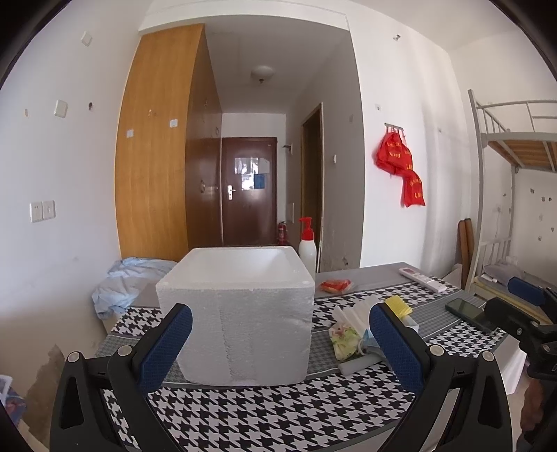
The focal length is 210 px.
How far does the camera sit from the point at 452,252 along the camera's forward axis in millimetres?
1804

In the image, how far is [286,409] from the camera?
214mm

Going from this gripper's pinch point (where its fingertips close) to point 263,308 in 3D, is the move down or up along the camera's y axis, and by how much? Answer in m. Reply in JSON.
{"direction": "down", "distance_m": 0.037}

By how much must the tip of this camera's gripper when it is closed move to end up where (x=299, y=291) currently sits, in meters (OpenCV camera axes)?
(0.020, 0.018, 0.092)

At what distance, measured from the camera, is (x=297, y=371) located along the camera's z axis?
25.0 centimetres

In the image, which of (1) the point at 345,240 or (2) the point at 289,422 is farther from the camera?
(1) the point at 345,240

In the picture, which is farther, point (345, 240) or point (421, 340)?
point (345, 240)

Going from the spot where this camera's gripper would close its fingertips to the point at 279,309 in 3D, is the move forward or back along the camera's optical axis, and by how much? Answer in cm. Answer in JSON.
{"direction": "forward", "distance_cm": 9.3}

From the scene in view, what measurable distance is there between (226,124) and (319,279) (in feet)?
12.554

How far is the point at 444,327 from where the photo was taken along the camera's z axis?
33.3cm

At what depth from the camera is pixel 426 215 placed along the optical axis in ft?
5.288

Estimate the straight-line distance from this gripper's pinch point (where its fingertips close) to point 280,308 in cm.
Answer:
10.0

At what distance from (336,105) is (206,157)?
1456 millimetres

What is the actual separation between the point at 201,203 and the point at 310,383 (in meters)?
1.945

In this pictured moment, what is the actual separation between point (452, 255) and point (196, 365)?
257.0cm

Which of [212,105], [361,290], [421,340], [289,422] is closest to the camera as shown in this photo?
[421,340]

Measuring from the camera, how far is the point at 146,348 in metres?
0.065

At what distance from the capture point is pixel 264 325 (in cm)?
22.6

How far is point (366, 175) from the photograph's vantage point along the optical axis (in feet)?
4.674

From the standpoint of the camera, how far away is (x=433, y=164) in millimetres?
1518

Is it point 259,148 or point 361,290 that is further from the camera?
point 259,148

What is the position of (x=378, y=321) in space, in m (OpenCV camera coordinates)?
(0.051, 0.041, 0.097)

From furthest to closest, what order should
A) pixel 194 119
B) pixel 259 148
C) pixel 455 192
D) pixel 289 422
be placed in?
pixel 259 148
pixel 455 192
pixel 194 119
pixel 289 422

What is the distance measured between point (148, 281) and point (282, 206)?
10.418ft

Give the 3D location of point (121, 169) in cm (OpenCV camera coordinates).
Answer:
(-116.0, -53.3, 118.3)

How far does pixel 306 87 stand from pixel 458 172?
7.242 feet

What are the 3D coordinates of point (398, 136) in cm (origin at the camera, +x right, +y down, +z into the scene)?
(92.5, -82.7, 133.8)
